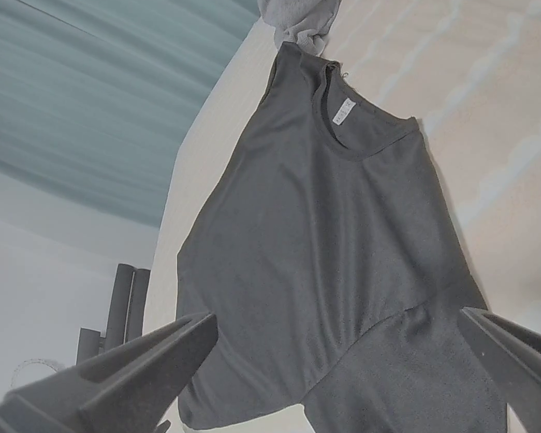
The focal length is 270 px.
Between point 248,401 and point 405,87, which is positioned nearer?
point 405,87

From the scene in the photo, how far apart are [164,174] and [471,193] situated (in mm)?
2400

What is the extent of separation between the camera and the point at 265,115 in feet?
1.43

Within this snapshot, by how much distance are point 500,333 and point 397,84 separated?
23.7cm

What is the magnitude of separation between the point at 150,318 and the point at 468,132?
3.458 feet

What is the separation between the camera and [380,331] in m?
0.17

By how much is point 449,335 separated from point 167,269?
2.797 ft

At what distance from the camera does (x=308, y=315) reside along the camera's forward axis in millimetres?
240

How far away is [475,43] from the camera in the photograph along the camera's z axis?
0.15 meters

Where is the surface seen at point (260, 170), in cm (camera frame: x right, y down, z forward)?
(-1.7, -7.2, 42.3)

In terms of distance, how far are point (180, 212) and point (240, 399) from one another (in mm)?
706

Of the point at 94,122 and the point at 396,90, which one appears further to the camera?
the point at 94,122

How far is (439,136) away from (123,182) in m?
2.57

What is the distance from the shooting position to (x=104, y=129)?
6.081ft

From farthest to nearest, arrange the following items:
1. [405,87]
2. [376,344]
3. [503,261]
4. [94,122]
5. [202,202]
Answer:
[94,122]
[202,202]
[405,87]
[376,344]
[503,261]

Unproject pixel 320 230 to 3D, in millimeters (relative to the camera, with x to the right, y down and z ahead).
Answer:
(48, 14, 255)

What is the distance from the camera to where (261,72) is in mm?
639

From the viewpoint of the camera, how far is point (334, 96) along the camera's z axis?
29.7cm

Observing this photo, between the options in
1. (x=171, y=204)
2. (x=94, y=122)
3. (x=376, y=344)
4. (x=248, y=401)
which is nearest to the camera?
(x=376, y=344)

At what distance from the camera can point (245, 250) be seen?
394mm

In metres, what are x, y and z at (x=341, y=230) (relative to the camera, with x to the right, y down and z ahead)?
(0.063, 0.013, 0.233)

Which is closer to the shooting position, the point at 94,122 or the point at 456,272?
the point at 456,272

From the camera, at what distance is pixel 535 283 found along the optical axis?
0.10m
